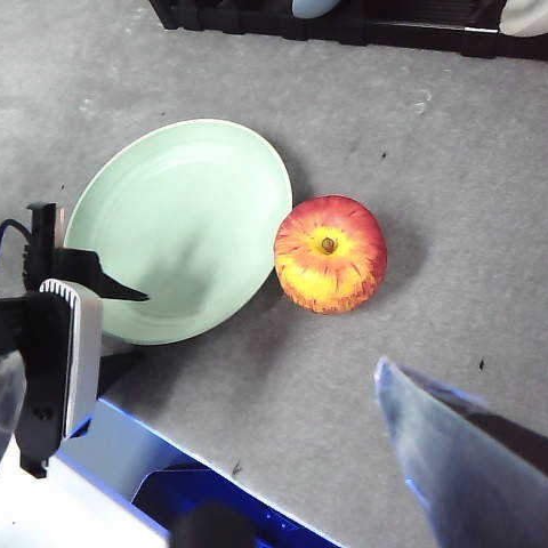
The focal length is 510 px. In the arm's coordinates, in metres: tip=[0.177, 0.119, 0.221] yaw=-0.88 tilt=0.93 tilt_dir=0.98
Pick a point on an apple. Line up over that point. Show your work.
Apple: at (330, 254)
Where the gripper would land: (326, 480)
Gap right in the picture ~ 0.025 m
Gap up in the picture ~ 0.115 m
Picture right, in the arm's axes = (cos(yaw), sin(yaw)) = (cos(-0.88), sin(-0.88)) = (0.637, -0.771)
Picture up, in the arm's axes = (-sin(yaw), cos(yaw)) = (0.771, 0.637)
Move = gap right * picture right + gap up * picture up = 0.025 * (0.637, -0.771) + 0.115 * (0.771, 0.637) = (0.105, 0.054) m
Target = tip + move = (0.177, 0.119) + (0.105, 0.054) = (0.282, 0.173) m
Distance to move = sqrt(0.105**2 + 0.054**2) = 0.118 m
Lined up before moving (within 0.02 m)? 0.118 >= 0.02, so no
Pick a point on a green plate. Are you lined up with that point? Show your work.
Green plate: at (180, 216)
Where the gripper would land: (326, 480)
Gap right in the picture ~ -0.099 m
Gap up in the picture ~ 0.212 m
Picture right, in the arm's axes = (cos(yaw), sin(yaw)) = (cos(-0.88), sin(-0.88)) = (0.637, -0.771)
Picture up, in the arm's axes = (-sin(yaw), cos(yaw)) = (0.771, 0.637)
Move = gap right * picture right + gap up * picture up = -0.099 * (0.637, -0.771) + 0.212 * (0.771, 0.637) = (0.100, 0.211) m
Target = tip + move = (0.177, 0.119) + (0.100, 0.211) = (0.277, 0.330) m
Distance to move = sqrt(0.100**2 + 0.211**2) = 0.233 m
Lined up (within 0.02 m)? 0.233 >= 0.02, so no
